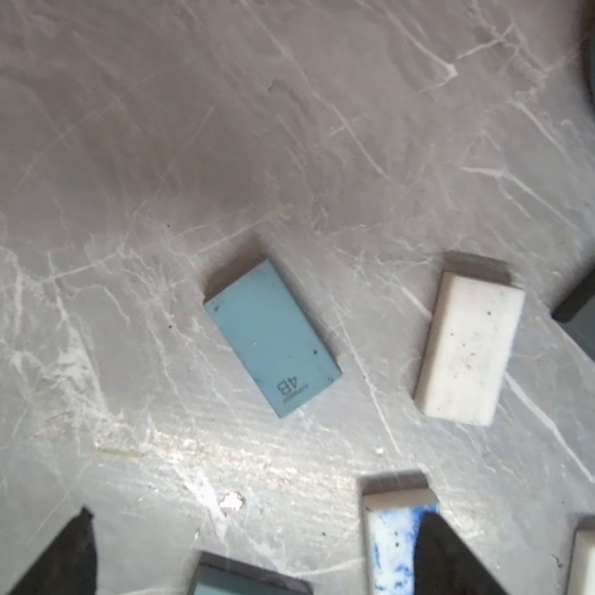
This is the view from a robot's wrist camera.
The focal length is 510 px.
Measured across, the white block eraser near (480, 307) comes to 2.6 cm.
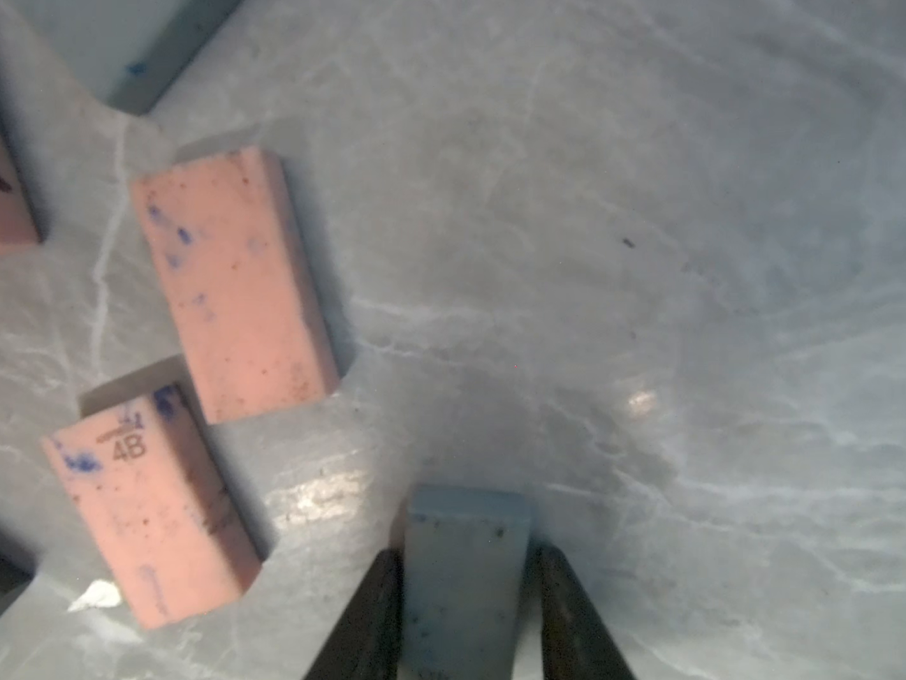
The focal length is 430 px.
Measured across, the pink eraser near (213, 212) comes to 2.6 cm.
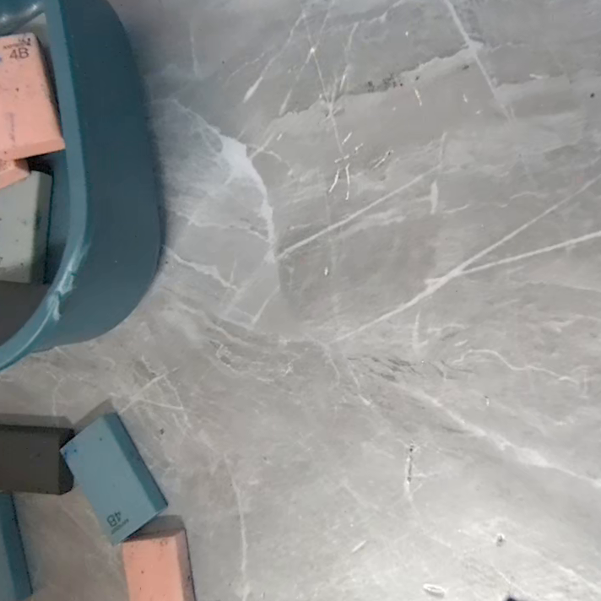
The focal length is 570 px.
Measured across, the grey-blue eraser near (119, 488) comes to 2.7 cm.
